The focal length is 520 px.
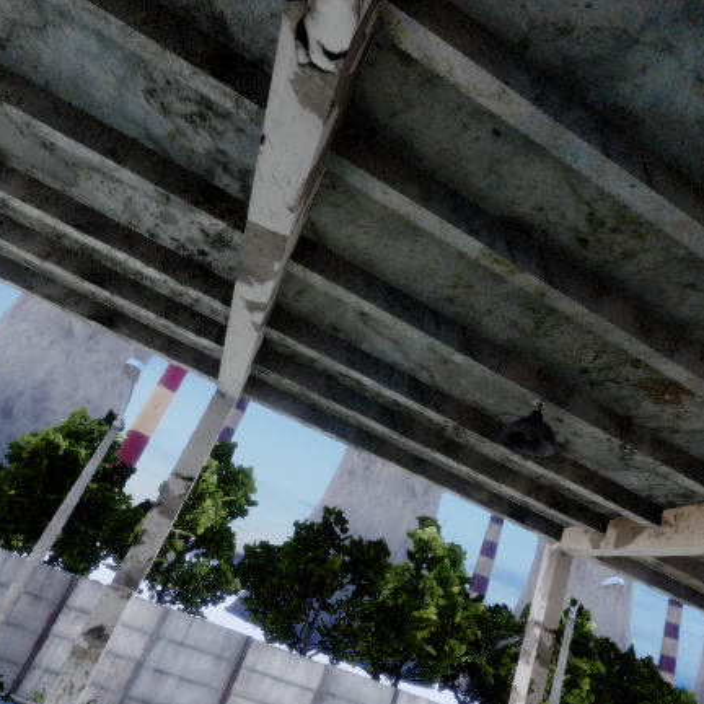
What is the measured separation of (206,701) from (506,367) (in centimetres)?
1791

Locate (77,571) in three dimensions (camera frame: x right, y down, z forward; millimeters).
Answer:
(-10177, 8327, 19768)

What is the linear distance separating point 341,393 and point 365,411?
1.31ft

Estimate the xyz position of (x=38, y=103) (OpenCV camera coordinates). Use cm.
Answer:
(-240, -188, 461)

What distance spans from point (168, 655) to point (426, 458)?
14594mm

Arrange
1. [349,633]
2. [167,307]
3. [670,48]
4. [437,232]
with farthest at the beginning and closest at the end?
[349,633] → [167,307] → [437,232] → [670,48]

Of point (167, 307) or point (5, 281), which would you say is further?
point (5, 281)

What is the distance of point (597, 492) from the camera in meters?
6.28

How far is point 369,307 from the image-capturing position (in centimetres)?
488

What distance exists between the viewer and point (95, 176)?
17.5 feet

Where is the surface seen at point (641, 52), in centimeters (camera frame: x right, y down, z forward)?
(151, -153, 277)

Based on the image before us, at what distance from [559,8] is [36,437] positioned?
2829cm

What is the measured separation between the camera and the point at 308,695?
17604mm

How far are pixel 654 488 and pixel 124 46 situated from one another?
22.6 feet

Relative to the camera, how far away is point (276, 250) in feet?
13.2

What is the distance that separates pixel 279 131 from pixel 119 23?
1337mm

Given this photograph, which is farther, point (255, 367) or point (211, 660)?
point (211, 660)

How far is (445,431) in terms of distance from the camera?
696 cm

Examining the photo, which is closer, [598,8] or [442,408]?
[598,8]

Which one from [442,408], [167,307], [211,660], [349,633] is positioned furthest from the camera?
[349,633]

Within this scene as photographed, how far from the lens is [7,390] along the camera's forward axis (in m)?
78.3

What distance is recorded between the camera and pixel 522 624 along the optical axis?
1029 inches

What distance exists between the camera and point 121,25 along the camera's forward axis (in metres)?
3.56
